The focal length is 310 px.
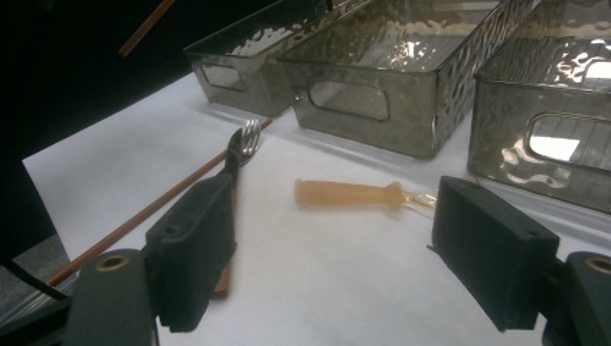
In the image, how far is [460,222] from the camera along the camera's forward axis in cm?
8.7

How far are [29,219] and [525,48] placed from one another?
1506 mm

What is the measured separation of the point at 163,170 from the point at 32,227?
47.39 inches

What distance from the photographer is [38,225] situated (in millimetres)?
1160

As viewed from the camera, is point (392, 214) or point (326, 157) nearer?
point (392, 214)

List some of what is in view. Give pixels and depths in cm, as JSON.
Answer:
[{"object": "translucent orange spoon", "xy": [346, 193], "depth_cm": 23.3}]

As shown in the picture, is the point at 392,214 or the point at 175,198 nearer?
the point at 392,214

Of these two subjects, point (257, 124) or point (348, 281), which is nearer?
point (348, 281)

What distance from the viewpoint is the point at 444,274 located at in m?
0.181

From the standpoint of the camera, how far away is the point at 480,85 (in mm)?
184

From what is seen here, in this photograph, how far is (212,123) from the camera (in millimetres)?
399

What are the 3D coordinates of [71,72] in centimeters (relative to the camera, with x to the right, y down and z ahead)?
(-63.8, -27.3, 84.7)

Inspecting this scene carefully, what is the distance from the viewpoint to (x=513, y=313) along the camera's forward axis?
0.234ft

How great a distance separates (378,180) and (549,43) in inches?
9.69

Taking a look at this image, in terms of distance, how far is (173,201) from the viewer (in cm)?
29.6

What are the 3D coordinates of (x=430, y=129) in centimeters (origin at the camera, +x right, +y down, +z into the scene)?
(9.4, -3.3, 23.4)

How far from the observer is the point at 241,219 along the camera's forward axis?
0.255m

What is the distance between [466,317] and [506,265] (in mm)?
111
